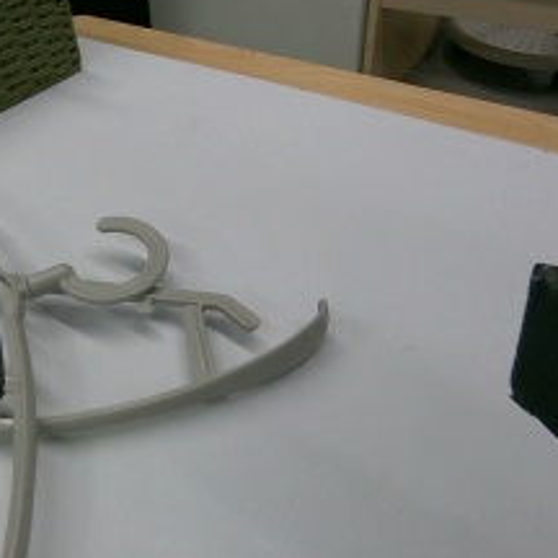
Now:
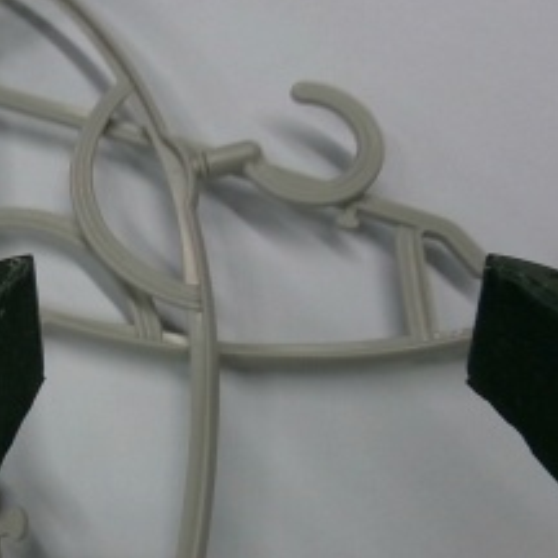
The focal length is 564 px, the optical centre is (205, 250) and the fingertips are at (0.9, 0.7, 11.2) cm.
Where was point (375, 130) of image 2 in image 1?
[160, 239]
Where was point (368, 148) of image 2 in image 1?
[155, 253]
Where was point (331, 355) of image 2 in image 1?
[133, 407]
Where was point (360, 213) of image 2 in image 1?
[155, 302]
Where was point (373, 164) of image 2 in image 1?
[160, 263]
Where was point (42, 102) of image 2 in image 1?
out of view
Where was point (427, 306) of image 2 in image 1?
[208, 357]
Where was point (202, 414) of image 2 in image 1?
[19, 478]
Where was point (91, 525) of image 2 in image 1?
out of view
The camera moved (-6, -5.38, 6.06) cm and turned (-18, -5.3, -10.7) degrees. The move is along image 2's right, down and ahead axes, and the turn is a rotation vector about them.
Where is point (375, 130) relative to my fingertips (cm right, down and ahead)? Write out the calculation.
Match in image 1: (160, 239)
Lens distortion: small
Without the rotation = (160, 239) rotated by (18, 5.3, 10.7) degrees = (232, 52)
Parallax in x = 232 − 375 = -143 px
Pixels from centre = 232 − 205 = 27 px
Depth = (focal length × move right − pixels from centre × move ahead) ÷ parallax = (564 × (-6) − 27 × 6.06) ÷ (-143) = (-3384 − 163.62) ÷ (-143) = -3547.62 ÷ (-143) = 24.8 cm
Right of the camera = (x − centre x) × depth ÷ focal length = (375 − 205) × 24.8 ÷ 564 = 7.5 cm
Down from the camera = (y − centre y) × depth ÷ focal length = (130 − 250) × 24.8 ÷ 564 = -5.3 cm
Offset = (right, down, depth) − fingertips = (7.5, -5.3, 24.8) − (0.9, 0.7, 11.2) = (6.6, -6.0, 13.6) cm
Would closing now pinch that exact spot? no
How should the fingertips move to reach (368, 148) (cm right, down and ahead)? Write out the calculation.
Match in image 1: (155, 253)
Lens distortion: small
Without the rotation = (155, 253) rotated by (18, 5.3, 10.7) degrees = (224, 66)
Parallax in x = 224 − 368 = -144 px
Pixels from centre = 224 − 205 = 19 px
Depth = (focal length × move right − pixels from centre × move ahead) ÷ parallax = (564 × (-6) − 19 × 6.06) ÷ (-144) = (-3384 − 115.14) ÷ (-144) = -3499.14 ÷ (-144) = 24.3 cm
Right of the camera = (x − centre x) × depth ÷ focal length = (368 − 205) × 24.3 ÷ 564 = 7.0 cm
Down from the camera = (y − centre y) × depth ÷ focal length = (148 − 250) × 24.3 ÷ 564 = -4.4 cm
Offset = (right, down, depth) − fingertips = (7.0, -4.4, 24.3) − (0.9, 0.7, 11.2) = (6.1, -5.1, 13.1) cm
Would closing now pinch that exact spot? no
